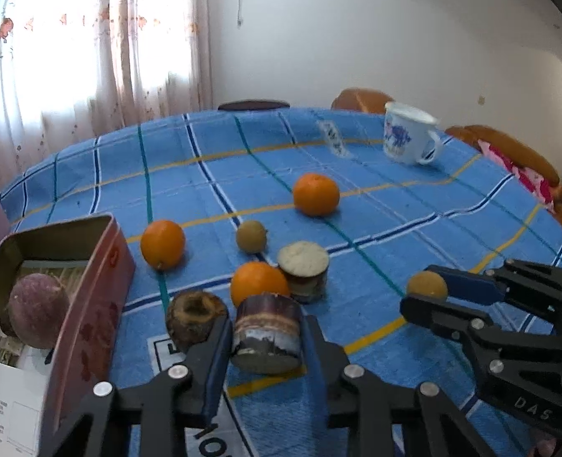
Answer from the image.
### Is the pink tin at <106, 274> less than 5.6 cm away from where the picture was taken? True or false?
false

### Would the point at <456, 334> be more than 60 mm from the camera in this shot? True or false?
true

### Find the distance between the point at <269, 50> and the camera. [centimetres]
202.0

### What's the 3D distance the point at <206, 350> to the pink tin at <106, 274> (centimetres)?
9.6

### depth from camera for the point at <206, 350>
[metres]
0.086

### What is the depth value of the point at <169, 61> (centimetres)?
150.8

